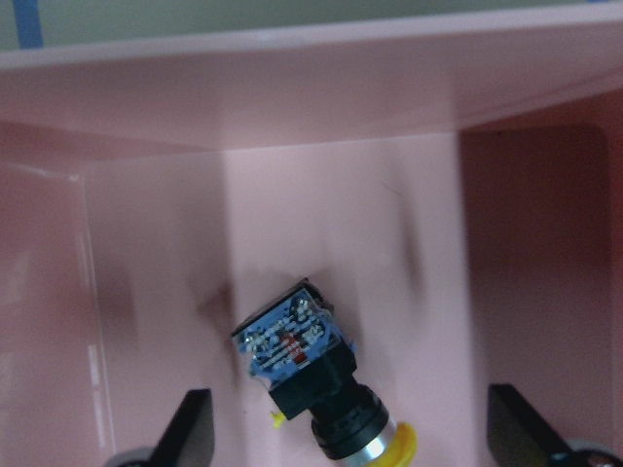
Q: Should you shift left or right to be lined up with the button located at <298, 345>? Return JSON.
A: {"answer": "left"}
